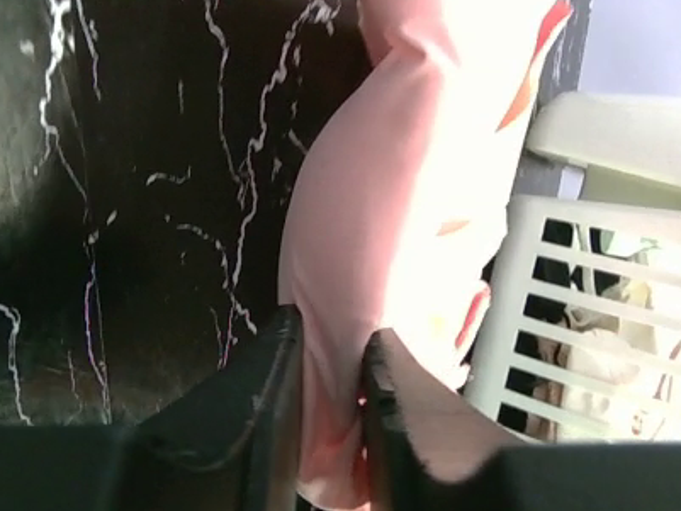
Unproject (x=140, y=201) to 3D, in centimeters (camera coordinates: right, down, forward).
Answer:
(-4.1, -1.1, 13.4)

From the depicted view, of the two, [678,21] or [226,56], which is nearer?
[226,56]

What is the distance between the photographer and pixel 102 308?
5.21 inches

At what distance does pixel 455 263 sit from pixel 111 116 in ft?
0.287

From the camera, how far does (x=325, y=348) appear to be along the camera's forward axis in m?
0.133

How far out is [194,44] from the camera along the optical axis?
13.5 centimetres

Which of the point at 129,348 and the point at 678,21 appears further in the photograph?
the point at 678,21

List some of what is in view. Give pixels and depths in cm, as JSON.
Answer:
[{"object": "bra", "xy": [416, 155], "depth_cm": 13.1}]

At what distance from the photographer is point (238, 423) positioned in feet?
0.264

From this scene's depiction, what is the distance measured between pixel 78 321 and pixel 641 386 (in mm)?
313

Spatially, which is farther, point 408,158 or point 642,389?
point 642,389

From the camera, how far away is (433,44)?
0.432ft

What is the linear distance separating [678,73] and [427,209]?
556 millimetres

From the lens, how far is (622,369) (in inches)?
14.05

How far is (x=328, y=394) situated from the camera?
0.132 metres

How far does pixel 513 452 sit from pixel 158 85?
0.114 metres

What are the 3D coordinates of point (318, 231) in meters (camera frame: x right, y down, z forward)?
(-0.004, -0.005, 0.134)

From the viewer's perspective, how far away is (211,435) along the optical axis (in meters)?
0.075
